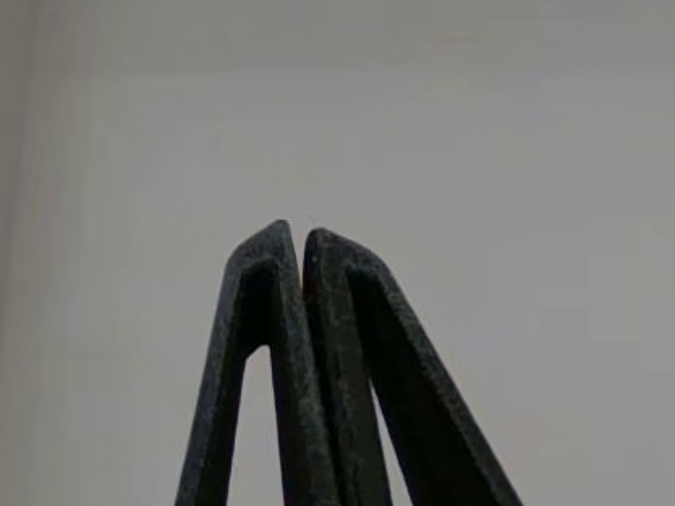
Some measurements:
Q: Where along the depth axis is the counter at column 567, row 256, counting from the camera? (Unit: m) Format: JSON
A: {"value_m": 0.339}
Q: whether the spot at column 7, row 396 is farther from the viewer than the spot at column 450, row 130
Format: JSON
A: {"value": false}
Q: Given the spot at column 517, row 434 and the spot at column 123, row 78, return the one farther from the camera. Format: JSON
A: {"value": "spot at column 123, row 78"}
Q: Tell me which of the spot at column 470, row 52 and the spot at column 552, row 374 sits nearer to the lens. Format: JSON
A: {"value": "spot at column 552, row 374"}
Q: How much distance separates the camera from the spot at column 606, row 246? (Unit: m) Format: JSON
A: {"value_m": 0.344}
